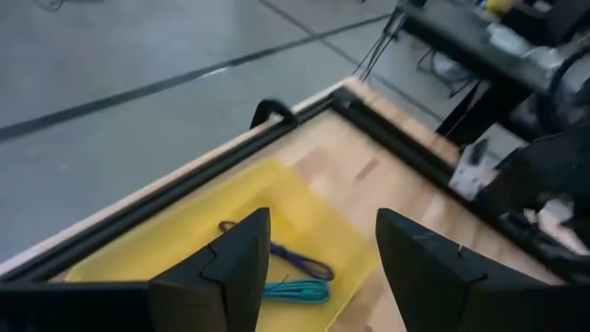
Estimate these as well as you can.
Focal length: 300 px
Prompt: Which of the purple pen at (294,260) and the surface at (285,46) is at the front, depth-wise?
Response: The purple pen at (294,260).

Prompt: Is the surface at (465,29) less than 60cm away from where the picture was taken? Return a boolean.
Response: False

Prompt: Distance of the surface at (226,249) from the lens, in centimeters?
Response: 7.2cm.

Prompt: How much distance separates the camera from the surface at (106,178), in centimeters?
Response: 128.5cm.

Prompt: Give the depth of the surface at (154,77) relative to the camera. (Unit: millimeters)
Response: 1819mm.

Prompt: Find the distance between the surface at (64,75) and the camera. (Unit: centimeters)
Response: 159.8cm.

